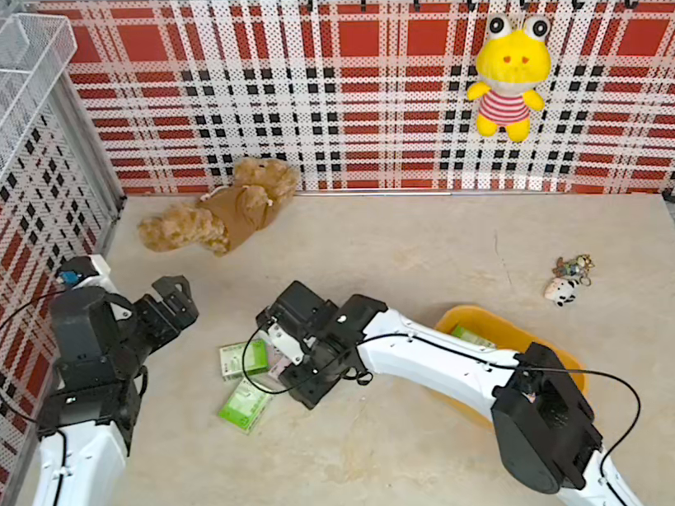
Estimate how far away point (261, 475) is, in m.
0.876
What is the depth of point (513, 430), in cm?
55.9
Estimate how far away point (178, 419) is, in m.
0.936
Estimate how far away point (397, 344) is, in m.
0.658
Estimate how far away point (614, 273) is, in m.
1.104
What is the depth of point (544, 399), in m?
0.627
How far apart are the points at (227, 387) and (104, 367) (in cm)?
36.5
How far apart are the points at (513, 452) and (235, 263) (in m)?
0.697
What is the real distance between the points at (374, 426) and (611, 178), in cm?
72.4
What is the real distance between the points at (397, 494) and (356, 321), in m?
0.317
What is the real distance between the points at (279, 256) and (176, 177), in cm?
31.1
